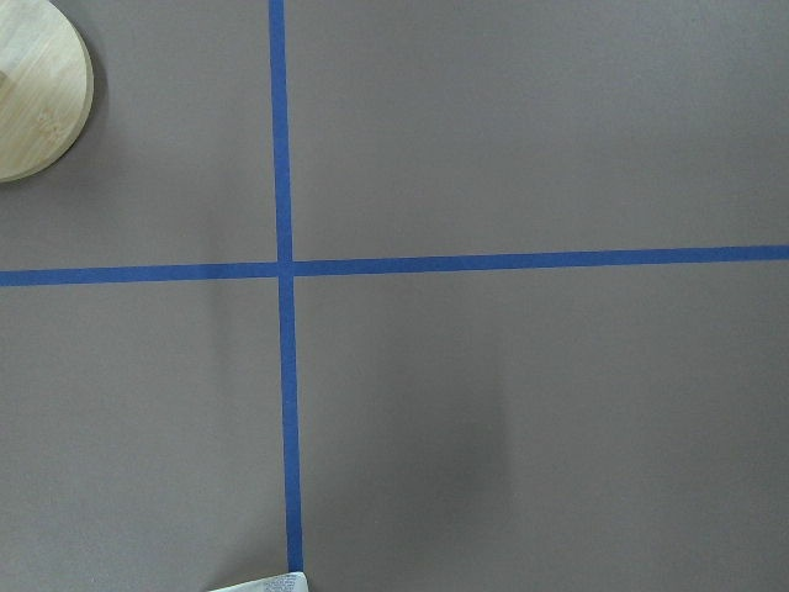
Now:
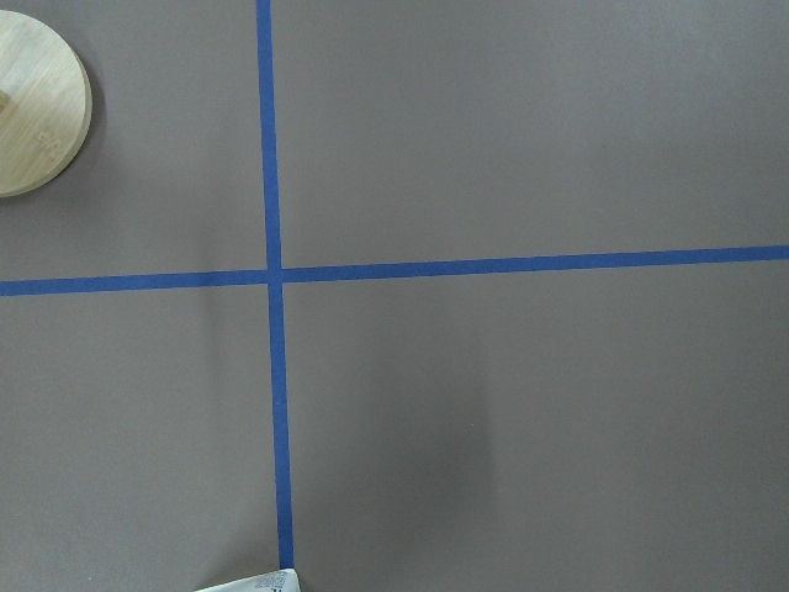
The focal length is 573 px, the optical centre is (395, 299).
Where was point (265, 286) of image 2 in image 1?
[276, 280]
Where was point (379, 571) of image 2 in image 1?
[390, 575]
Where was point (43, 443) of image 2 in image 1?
[44, 439]
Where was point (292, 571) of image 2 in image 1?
[301, 574]
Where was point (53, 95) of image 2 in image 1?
[52, 74]
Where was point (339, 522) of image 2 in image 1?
[350, 524]
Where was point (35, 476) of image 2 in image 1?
[35, 474]
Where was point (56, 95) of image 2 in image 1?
[55, 74]
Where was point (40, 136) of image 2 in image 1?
[38, 117]
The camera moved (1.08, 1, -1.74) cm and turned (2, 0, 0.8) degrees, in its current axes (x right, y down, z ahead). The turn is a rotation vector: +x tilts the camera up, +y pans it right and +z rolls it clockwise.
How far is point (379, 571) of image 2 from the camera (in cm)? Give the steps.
Match in image 1: (390, 575)
Lens distortion: small
Corrected for the turn = (390, 575) rotated by (-2, 0, -0.8) degrees = (394, 600)
Parallax in y = 600 − 571 = 29 px
Pixels from centre = 600 − 299 = 301 px
Depth = (focal length × move down − pixels from centre × move ahead) ÷ parallax = (573 × 1 − 301 × (-1.74)) ÷ 29 = (573 − (-523.74)) ÷ 29 = 1096.74 ÷ 29 = 37.8 cm
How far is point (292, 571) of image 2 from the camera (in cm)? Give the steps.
Match in image 1: (301, 574)
Lens distortion: small
Corrected for the turn = (301, 574) rotated by (-2, 0, -0.8) degrees = (303, 600)
Parallax in y = 600 − 571 = 29 px
Pixels from centre = 600 − 299 = 301 px
Depth = (focal length × move down − pixels from centre × move ahead) ÷ parallax = (573 × 1 − 301 × (-1.74)) ÷ 29 = (573 − (-523.74)) ÷ 29 = 1096.74 ÷ 29 = 37.8 cm
